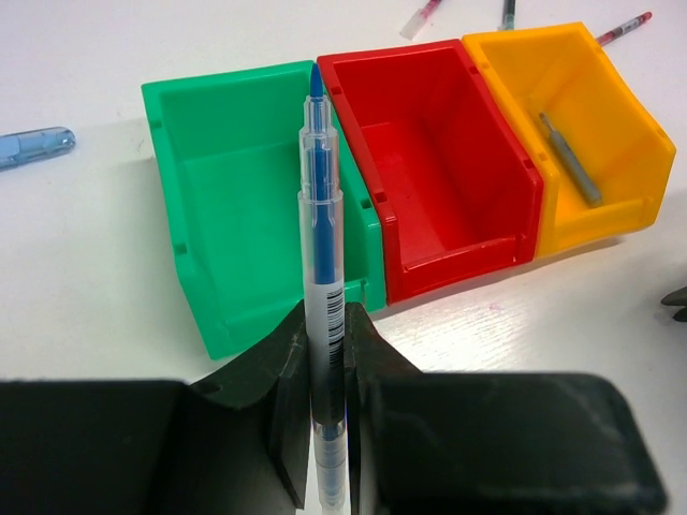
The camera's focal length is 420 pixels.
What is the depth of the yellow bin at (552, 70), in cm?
34.5
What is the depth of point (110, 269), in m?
0.302
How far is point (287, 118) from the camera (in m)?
0.330
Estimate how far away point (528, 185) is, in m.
0.286
